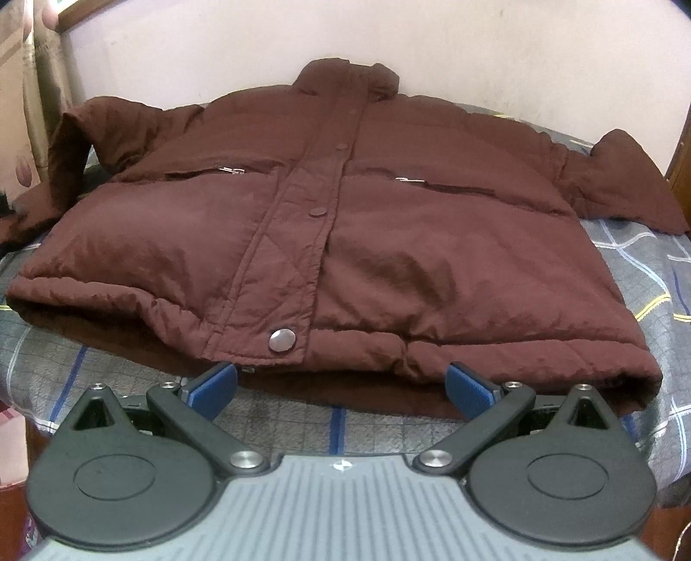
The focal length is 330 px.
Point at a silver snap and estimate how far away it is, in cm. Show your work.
Location: (282, 340)
Endpoints: (268, 340), (296, 340)
Size in the image = 296 - 268 = 28 px
Actual size ≈ 1.5 cm
Distance = focal length * actual size / size in the image = 330 * 1.5 / 28 = 17.7 cm
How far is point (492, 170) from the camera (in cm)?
30.9
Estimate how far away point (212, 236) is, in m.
0.215
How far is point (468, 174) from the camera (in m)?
0.298
